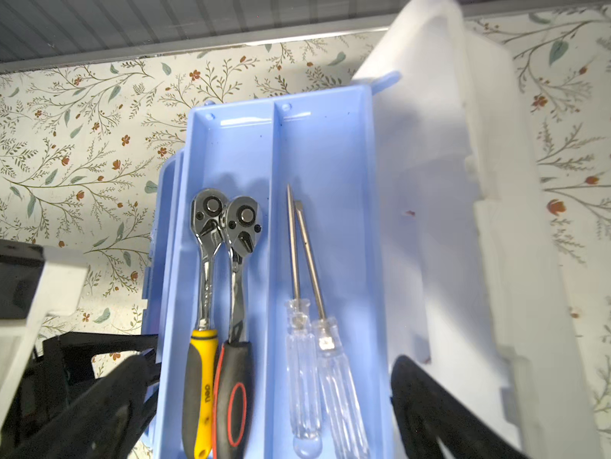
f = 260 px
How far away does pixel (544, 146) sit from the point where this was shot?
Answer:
around 12.2 inches
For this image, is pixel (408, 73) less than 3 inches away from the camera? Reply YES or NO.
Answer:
NO
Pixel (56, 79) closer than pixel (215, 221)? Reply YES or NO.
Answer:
NO
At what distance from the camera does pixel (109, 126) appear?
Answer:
around 14.8 inches
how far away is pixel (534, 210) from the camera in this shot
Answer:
around 4.6 inches
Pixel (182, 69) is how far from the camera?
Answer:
around 15.0 inches
